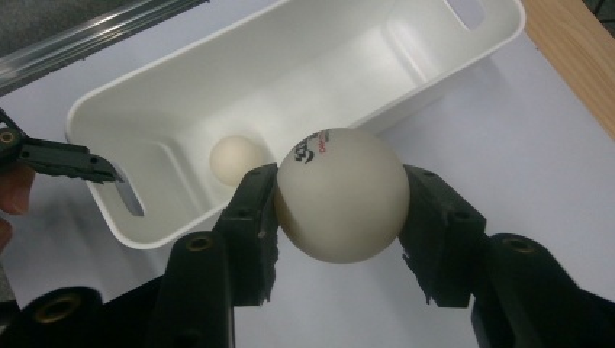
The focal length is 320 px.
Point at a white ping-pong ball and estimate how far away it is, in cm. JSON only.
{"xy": [235, 155], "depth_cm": 23.1}
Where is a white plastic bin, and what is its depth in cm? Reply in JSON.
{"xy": [324, 63], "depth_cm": 28.6}
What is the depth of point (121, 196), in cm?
17.7
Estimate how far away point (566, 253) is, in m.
0.261
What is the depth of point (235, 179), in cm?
23.3
